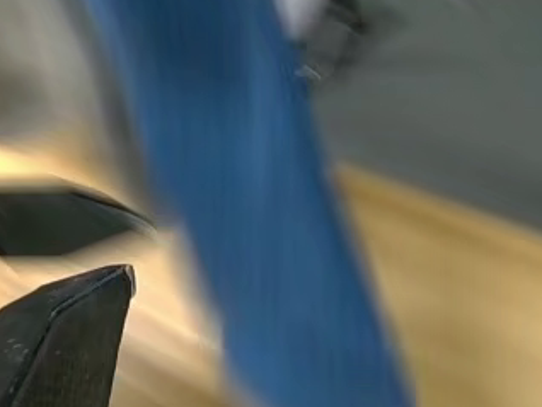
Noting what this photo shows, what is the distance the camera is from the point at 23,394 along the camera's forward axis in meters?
0.067

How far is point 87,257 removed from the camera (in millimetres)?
204

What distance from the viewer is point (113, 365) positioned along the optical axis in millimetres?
100

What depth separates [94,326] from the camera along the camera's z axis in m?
0.090

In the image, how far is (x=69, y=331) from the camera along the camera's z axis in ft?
0.263

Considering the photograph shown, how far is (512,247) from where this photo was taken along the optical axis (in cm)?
27.7
